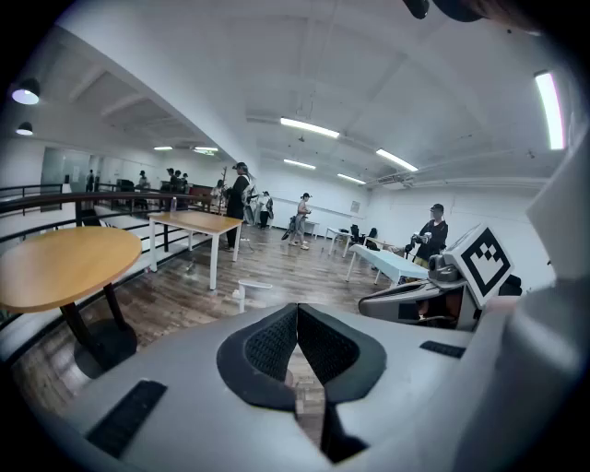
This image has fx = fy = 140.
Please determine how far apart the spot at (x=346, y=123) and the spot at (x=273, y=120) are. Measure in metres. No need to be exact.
1.97

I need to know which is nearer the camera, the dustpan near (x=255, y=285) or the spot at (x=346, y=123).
dustpan near (x=255, y=285)

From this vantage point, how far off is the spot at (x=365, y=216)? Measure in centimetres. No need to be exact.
636

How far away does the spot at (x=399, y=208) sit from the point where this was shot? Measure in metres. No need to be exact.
4.52

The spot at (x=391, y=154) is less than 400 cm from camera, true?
Yep

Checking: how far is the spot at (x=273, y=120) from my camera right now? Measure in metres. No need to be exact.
3.23

